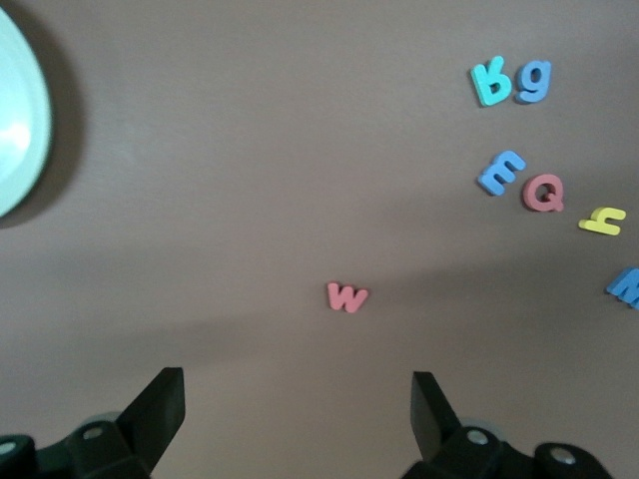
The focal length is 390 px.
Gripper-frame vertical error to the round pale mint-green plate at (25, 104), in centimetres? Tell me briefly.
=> Go 16.0 cm up.
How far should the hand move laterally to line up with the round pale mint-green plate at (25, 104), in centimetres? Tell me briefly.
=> It's 22.5 cm to the left.
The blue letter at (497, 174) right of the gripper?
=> yes
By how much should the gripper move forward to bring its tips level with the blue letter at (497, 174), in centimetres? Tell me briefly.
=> Close to 18.1 cm.
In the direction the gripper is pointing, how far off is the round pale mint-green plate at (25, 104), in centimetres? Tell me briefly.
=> 15.4 cm from the fingertips.
